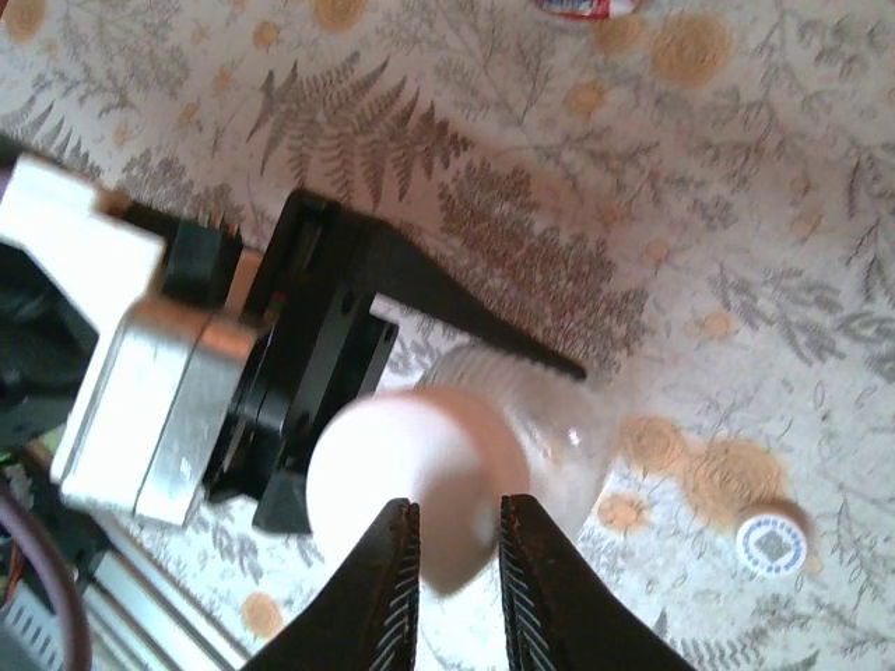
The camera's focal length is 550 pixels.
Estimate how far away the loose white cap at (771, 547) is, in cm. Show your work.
Real size ~ 2.9 cm
Edges: (771, 513), (771, 576)
Size in the image = 576 - 513 = 63 px
Distance from the camera = focal length * real size / size in the image = 550 * 2.9 / 63 = 25.3 cm
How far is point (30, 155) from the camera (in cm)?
10.2
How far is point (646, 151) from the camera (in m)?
0.282
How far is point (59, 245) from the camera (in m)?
0.102
